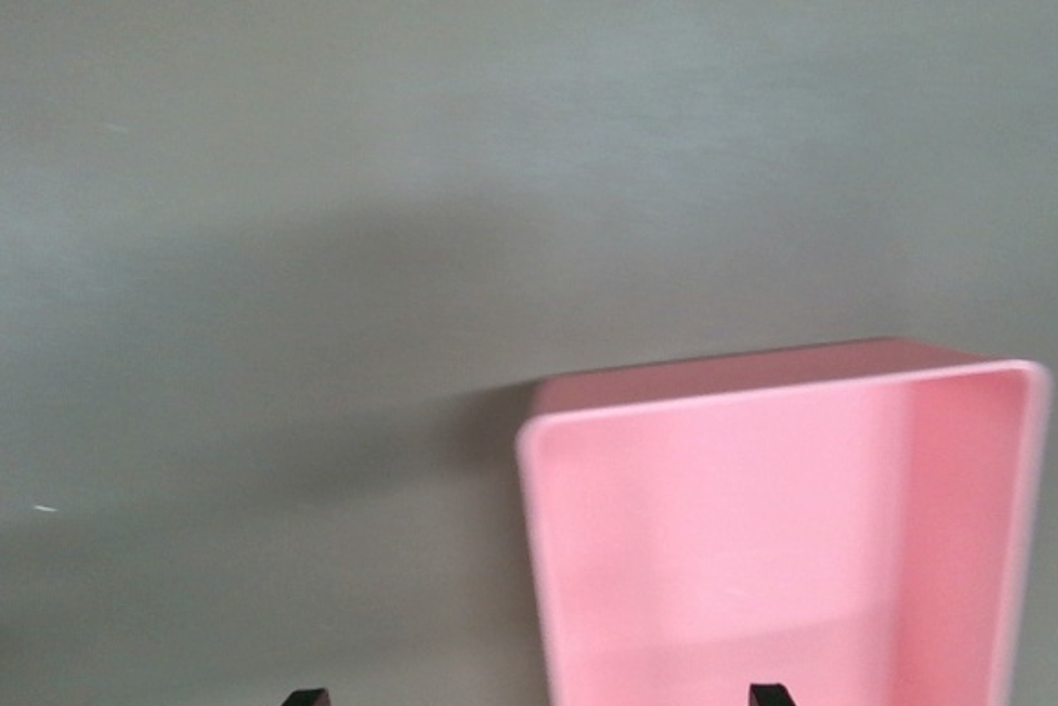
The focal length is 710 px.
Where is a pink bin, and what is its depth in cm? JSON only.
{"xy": [767, 550], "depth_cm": 45.3}
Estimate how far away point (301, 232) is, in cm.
36.5
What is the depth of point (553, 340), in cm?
39.5
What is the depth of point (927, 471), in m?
0.423
